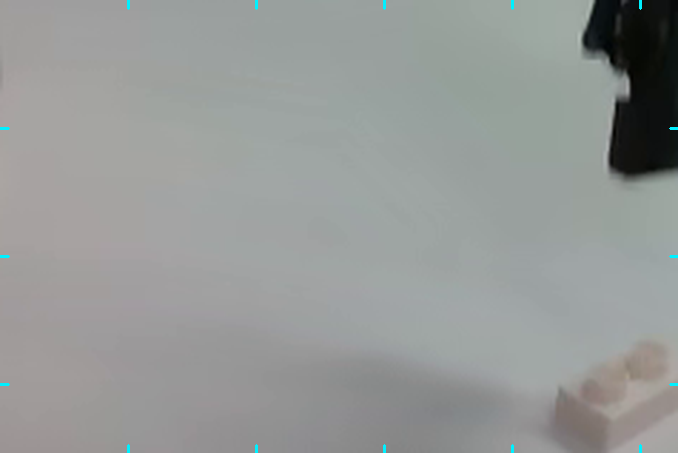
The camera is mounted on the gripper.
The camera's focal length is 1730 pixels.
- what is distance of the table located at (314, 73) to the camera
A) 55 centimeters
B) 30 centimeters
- A)
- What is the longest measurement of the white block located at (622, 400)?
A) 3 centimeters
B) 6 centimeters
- A)
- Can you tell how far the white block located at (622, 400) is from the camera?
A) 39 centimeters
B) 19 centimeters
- A)
